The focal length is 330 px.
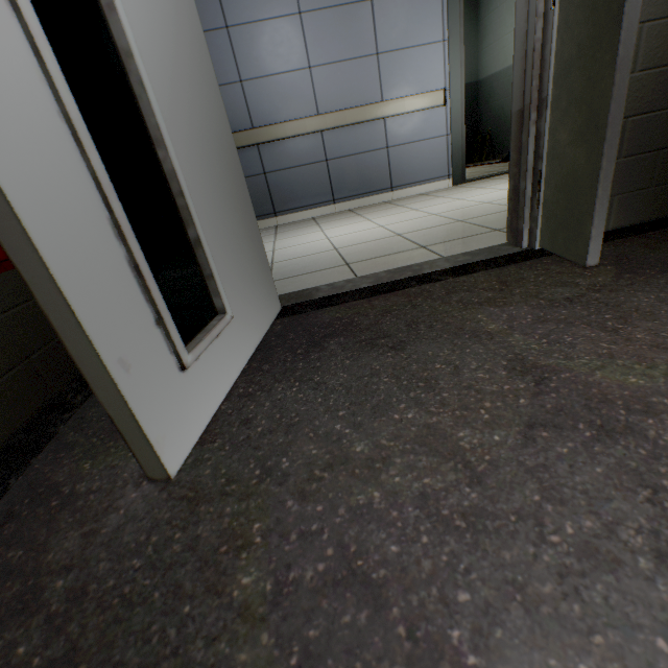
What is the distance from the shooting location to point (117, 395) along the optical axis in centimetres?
65

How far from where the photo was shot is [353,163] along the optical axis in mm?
4383

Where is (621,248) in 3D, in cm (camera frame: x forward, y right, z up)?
(149, 128, 38)

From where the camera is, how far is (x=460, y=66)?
4070 millimetres

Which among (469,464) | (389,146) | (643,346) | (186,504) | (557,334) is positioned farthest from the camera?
(389,146)

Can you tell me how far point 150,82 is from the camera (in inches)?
33.2

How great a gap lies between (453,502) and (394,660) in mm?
246

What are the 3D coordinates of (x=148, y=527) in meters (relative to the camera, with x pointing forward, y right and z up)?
(0.67, -0.37, -0.39)

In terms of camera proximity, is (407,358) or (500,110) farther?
(500,110)

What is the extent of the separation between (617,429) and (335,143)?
4.48 metres

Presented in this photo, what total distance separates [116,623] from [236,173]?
1.31 meters

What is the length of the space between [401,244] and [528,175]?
86cm

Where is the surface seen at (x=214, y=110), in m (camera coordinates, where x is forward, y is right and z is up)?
(1.17, -0.42, 0.78)

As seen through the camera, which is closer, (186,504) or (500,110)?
(186,504)

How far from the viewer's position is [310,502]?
649mm

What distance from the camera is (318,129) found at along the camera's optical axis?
4.12 m

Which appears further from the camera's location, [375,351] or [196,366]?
[375,351]

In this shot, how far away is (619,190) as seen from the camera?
5.42ft

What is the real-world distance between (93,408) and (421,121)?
4.75m

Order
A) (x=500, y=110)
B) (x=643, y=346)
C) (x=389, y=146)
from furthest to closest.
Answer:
(x=500, y=110)
(x=389, y=146)
(x=643, y=346)

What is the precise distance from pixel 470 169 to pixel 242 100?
453 cm

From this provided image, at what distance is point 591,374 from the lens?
0.82 meters

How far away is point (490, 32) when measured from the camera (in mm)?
6711
